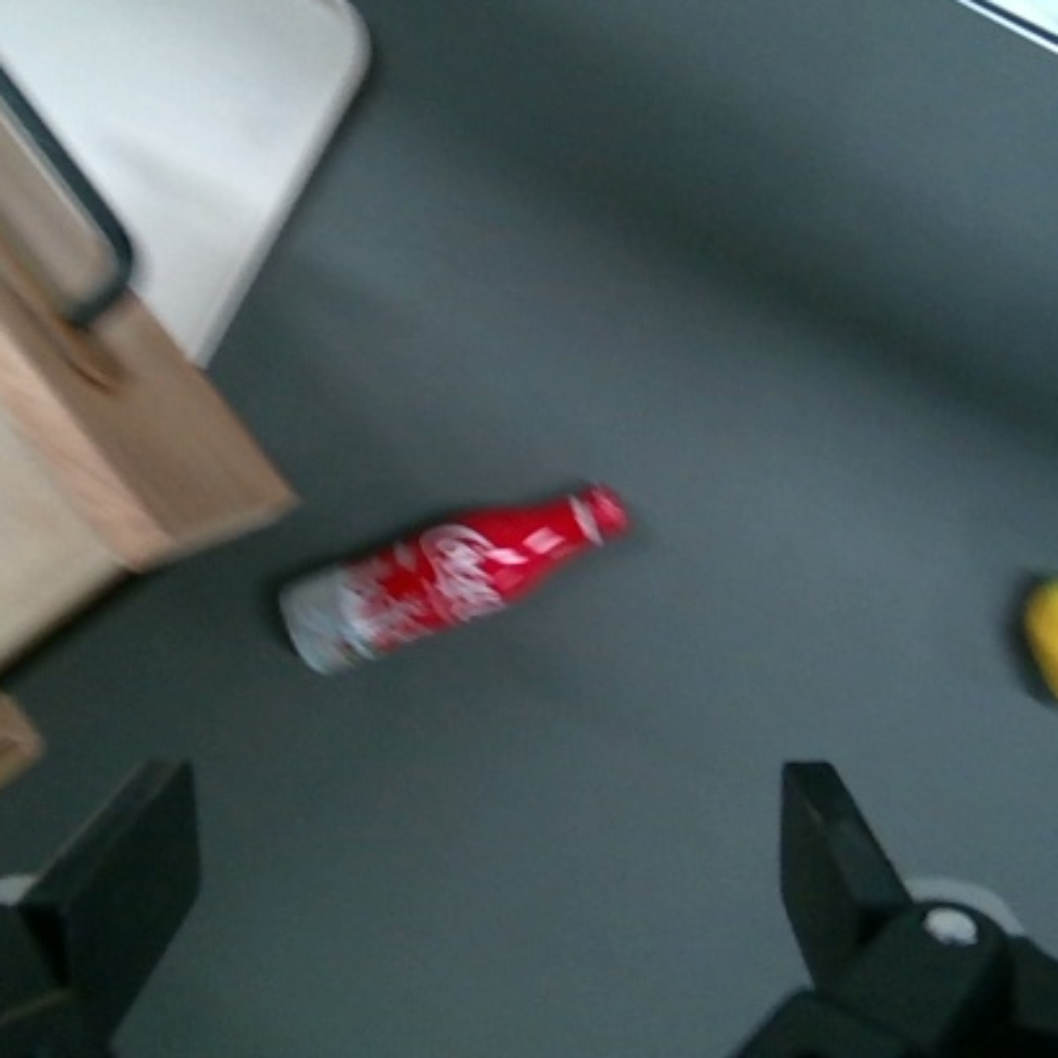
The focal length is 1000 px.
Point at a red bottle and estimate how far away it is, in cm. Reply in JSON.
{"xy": [456, 572], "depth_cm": 53.5}
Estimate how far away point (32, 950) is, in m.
0.10
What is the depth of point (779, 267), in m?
0.57
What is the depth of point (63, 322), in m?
0.27
